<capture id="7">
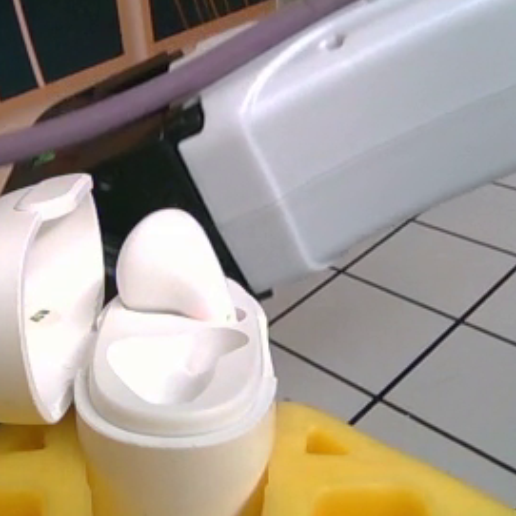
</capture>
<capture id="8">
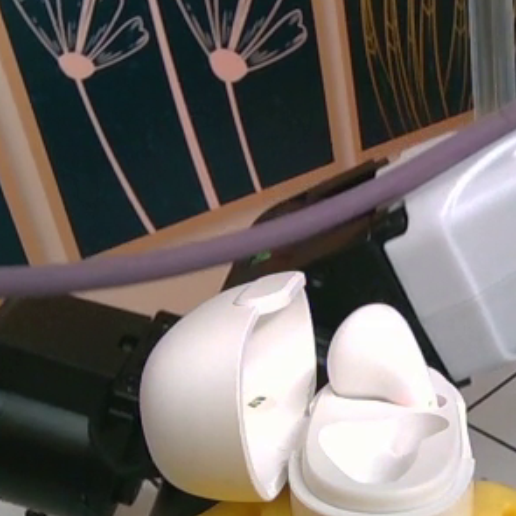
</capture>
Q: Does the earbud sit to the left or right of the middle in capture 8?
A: right
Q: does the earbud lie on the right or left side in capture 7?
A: left
